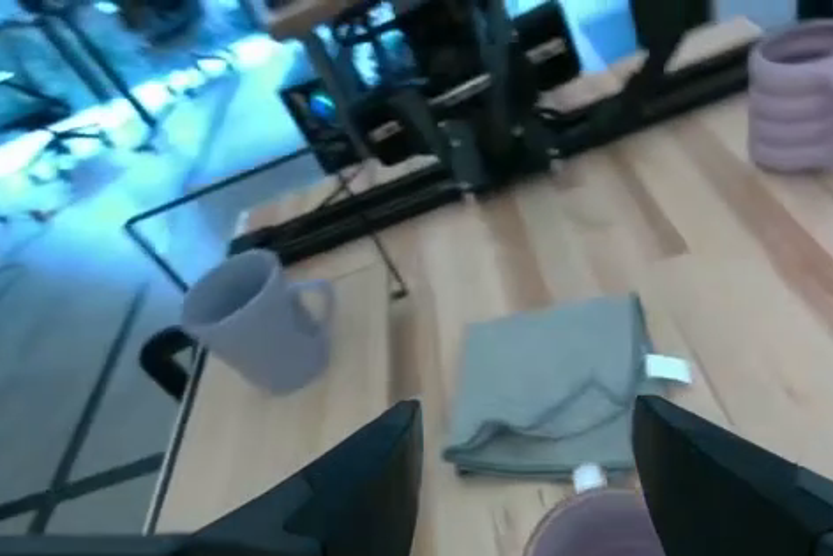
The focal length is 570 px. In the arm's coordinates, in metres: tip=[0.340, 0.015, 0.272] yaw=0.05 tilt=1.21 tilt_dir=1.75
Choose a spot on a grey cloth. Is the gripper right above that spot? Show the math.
Grey cloth: at (549, 362)
Going straight down, the gripper lands: below the picture
Offset right in the picture ≈ -0.033 m
Offset up in the picture ≈ 0.250 m
Picture right, in the arm's axes = (cos(yaw), sin(yaw)) = (cos(0.05), sin(0.05)) = (0.999, 0.050)
Picture up, in the arm's axes = (-sin(yaw), cos(yaw)) = (-0.050, 0.999)
Move = offset right × picture right + offset up × picture up = -0.033 × (0.999, 0.050) + 0.250 × (-0.050, 0.999) = (-0.045, 0.248) m
New position = tip + move = (0.340, 0.015) + (-0.045, 0.248) = (0.295, 0.263) m
Distance to move = √((-0.045)² + 0.248²) = 0.252 m
Lined up (within 0.02 m)? 0.252 ≥ 0.02, so no
